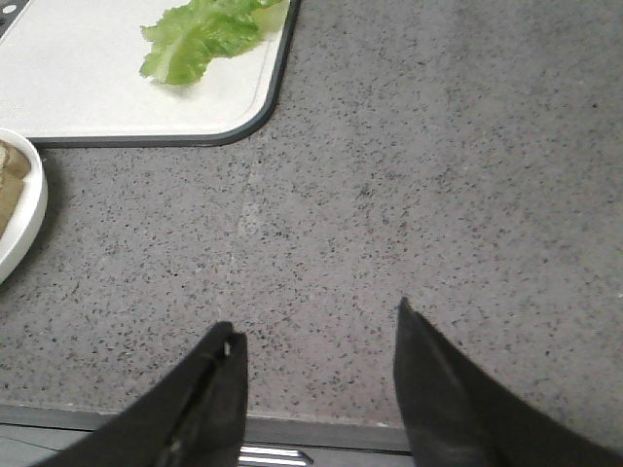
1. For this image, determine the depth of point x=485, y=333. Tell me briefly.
Roughly 25.5 cm from the viewpoint.
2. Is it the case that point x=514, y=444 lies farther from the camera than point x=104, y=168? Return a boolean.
False
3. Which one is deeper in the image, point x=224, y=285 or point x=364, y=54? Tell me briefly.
Point x=364, y=54 sits farther back.
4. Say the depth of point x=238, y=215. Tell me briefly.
Somewhere near 32.5 cm.
